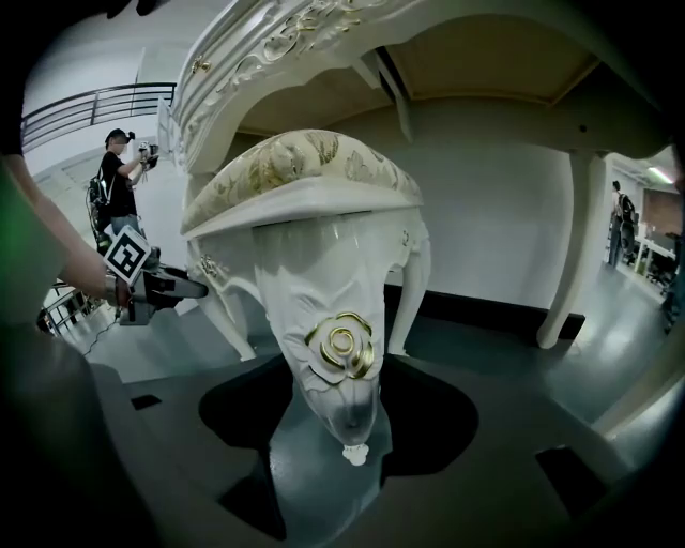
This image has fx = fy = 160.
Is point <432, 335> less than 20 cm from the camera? Nope
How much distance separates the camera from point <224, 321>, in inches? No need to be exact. 12
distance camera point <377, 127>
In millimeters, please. 379
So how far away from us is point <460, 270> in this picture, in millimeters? 444
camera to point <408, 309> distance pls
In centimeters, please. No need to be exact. 30
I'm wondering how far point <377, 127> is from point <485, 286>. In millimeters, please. 588
